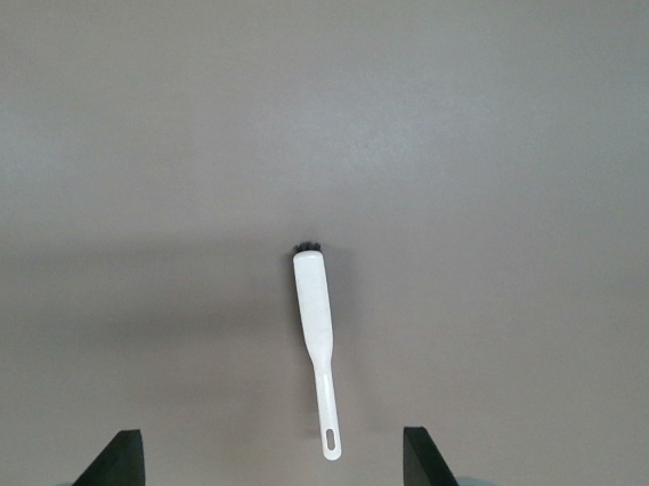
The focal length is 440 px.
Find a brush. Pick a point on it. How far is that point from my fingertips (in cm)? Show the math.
Where the fingertips would meet: pixel (273, 436), depth: about 16.4 cm
Brush: pixel (308, 262), depth: about 56.7 cm
Forward = object depth - fingertip depth = 56.7 - 16.4 = 40.3 cm
Right of the fingertips: about 1.8 cm
Down from the fingertips: about -7.6 cm
Straight-line distance = sqrt(forward^2 + right^2 + down^2) = sqrt(40.3^2 + 1.8^2 + (-7.6)^2) = 41.0 cm
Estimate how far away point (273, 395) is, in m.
0.651
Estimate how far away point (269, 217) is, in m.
0.593
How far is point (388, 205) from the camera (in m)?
0.589
